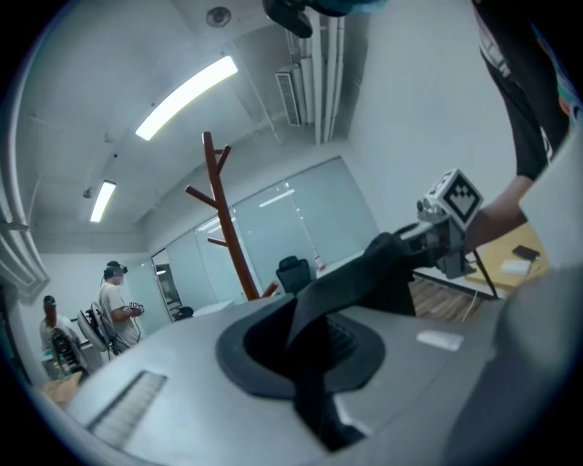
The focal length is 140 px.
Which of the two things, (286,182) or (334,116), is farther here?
(286,182)

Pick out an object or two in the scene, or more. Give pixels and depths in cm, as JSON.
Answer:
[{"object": "coat rack", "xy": [226, 218], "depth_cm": 36.2}]

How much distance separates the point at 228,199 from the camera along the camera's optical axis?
2.573 metres

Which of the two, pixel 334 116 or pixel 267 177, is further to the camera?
pixel 267 177

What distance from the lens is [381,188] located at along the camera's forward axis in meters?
1.987

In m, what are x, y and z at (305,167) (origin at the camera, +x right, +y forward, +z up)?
(0.231, 2.411, 1.179)

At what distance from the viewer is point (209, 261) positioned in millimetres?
2530

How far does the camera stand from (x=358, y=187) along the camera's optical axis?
2.253m

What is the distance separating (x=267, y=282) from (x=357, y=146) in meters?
2.970

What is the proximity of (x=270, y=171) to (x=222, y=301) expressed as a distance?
2.719 metres

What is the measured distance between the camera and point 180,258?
2.660 m

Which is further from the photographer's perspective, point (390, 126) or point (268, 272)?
point (268, 272)

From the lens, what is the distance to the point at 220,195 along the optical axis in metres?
0.372

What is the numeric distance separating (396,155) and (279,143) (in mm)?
2062

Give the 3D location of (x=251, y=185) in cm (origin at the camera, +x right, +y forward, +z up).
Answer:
(-79.9, 252.9, 89.5)

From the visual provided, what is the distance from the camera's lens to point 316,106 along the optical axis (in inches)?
60.53

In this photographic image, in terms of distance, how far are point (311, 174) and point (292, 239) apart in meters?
1.246

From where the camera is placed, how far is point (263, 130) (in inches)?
95.65
